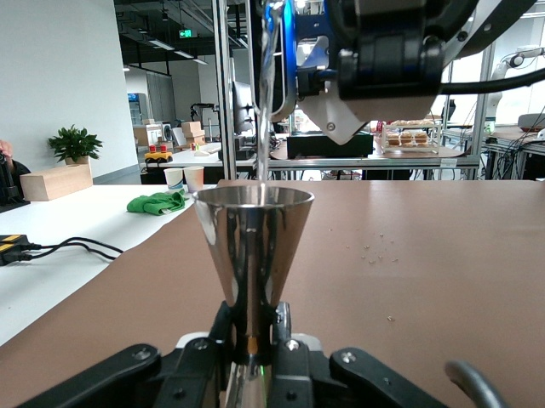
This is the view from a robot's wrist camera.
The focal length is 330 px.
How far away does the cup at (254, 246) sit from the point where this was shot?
~10.8 centimetres
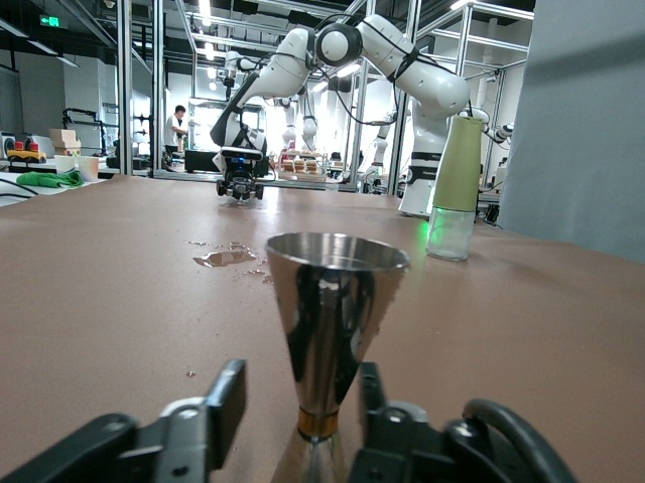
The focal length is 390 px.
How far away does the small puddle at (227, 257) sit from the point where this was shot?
~55.0 centimetres
